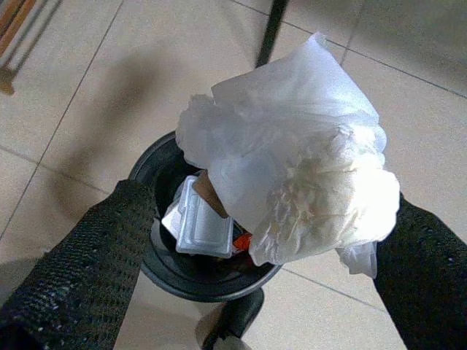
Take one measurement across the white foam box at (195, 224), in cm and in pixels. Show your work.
Physical size ≈ 15.0 cm
Opposite edges: (174, 198), (223, 258)
Size in the image = √((223 − 174)² + (258 − 198)²) = 77 px
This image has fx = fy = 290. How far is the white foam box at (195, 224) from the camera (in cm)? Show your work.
Depth = focal length × physical size / size in the image = 290 × 15.0 / 77 = 56.5 cm
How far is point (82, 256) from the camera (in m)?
0.06
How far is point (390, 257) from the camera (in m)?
0.07
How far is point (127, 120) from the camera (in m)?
0.67
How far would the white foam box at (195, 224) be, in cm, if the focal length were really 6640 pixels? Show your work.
Depth = focal length × physical size / size in the image = 6640 × 15.0 / 77 = 1293.5 cm
